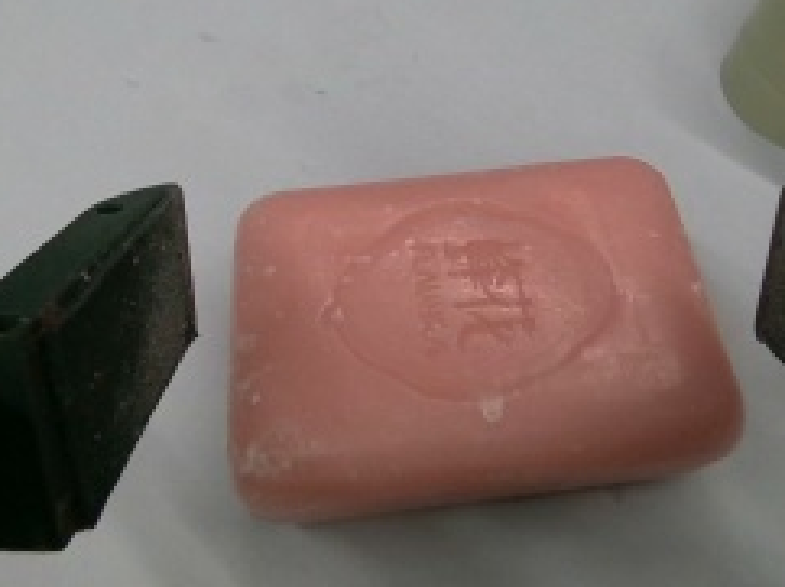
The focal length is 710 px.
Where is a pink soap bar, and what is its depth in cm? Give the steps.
Position in the image: (478, 351)
Edges: (236, 365), (709, 305)
Size in the image = sqrt((709 - 236)^2 + (365 - 305)^2) = 477 px
Physical size: about 7.5 cm
Distance = focal length * physical size / size in the image = 710 * 7.5 / 477 = 11.2 cm
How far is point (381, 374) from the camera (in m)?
0.105
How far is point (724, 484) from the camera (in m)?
0.120
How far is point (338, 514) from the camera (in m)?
0.104
